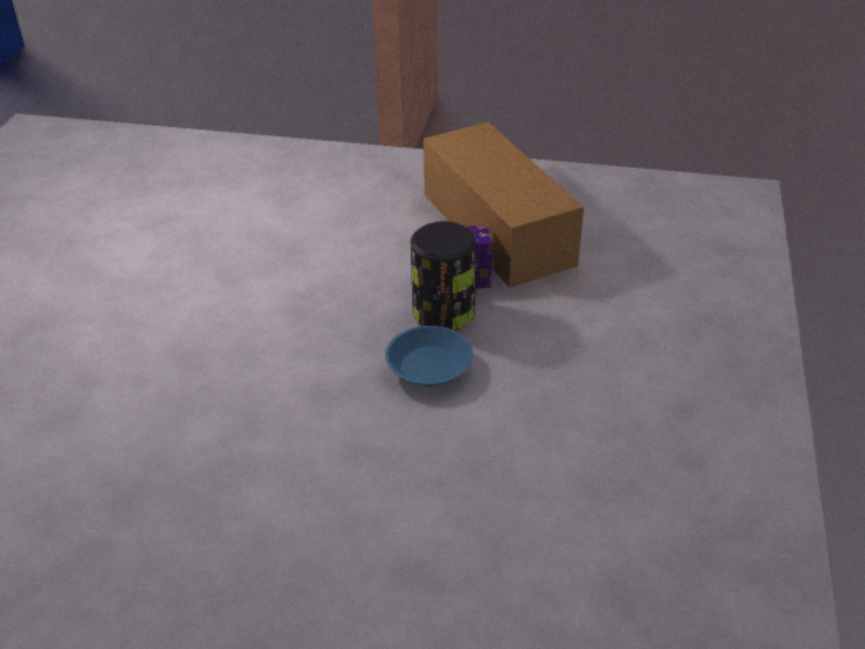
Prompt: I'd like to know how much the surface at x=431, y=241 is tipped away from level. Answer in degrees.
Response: 0

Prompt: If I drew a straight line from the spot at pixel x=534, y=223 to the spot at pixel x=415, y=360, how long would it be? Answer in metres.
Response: 0.221

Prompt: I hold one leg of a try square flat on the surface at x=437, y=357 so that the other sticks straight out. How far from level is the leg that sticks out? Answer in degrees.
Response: 90

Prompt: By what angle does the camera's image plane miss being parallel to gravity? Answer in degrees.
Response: 40

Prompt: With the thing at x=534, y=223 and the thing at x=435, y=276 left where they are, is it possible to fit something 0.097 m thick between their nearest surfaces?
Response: No

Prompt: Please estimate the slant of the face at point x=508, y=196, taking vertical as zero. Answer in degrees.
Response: 90

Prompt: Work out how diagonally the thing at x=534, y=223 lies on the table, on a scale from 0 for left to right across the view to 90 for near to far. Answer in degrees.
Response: 64

